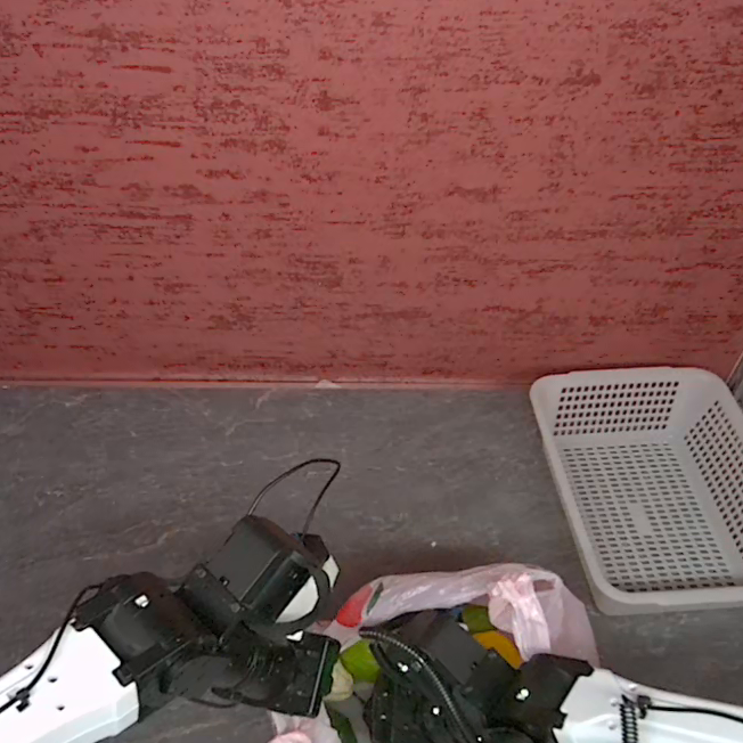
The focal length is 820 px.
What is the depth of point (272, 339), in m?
1.203
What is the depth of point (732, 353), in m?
1.237
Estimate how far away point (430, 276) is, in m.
1.116
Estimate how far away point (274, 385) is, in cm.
126.6
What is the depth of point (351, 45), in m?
0.876
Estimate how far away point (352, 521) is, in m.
1.091
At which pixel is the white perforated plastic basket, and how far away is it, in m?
(667, 487), 1.122 m
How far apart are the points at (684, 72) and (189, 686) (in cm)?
84.4
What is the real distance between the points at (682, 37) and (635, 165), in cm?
15.0
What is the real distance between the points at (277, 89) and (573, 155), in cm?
35.9
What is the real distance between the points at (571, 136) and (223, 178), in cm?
41.2
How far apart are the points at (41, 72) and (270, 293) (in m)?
0.384
